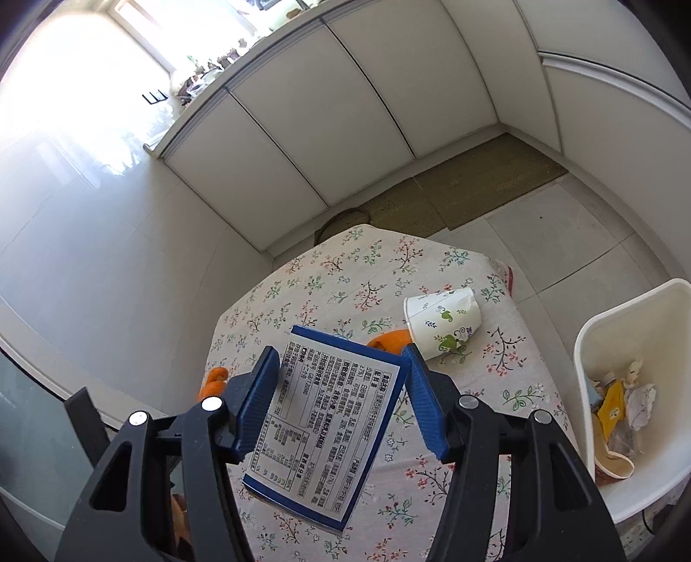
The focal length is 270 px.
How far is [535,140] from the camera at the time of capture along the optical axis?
63.4cm

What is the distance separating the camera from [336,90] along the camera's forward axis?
0.714m

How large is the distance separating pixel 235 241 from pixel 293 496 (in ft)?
3.682

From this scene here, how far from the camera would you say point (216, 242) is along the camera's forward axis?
970 millimetres

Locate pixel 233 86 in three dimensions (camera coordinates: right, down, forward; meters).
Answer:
(-0.364, -0.679, 0.665)

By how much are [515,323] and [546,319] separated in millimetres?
303

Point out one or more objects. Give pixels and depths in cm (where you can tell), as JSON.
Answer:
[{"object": "blue-edged printed packet", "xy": [332, 423], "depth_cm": 9.1}, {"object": "brown mat", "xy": [476, 181], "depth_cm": 77.8}, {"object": "paper cup", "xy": [443, 323], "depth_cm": 26.4}, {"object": "white trash bin", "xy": [613, 500]}]

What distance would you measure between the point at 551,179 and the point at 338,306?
0.773m

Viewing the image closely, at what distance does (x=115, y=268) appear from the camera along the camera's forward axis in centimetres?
54.3

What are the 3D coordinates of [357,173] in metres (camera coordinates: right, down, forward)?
(0.065, -0.430, 0.952)

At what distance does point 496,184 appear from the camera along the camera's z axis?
2.352 ft

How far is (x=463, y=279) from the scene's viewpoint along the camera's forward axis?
1.055 feet

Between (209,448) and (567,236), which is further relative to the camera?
(567,236)

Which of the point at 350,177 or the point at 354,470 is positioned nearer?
the point at 354,470

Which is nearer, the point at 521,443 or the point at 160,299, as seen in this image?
the point at 521,443

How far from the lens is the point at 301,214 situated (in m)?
1.079

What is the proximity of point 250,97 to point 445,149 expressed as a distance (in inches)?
29.61

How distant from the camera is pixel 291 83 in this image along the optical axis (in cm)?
68.5
